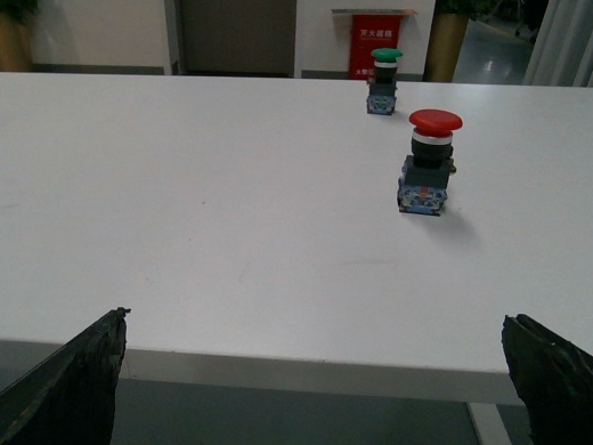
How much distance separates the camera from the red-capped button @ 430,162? 0.35 m
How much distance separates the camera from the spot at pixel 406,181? 0.36 m
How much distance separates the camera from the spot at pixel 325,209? 0.38 m
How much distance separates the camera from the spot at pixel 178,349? 0.24 m
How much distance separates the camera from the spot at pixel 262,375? 0.25 m
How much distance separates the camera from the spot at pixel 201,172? 0.43 m
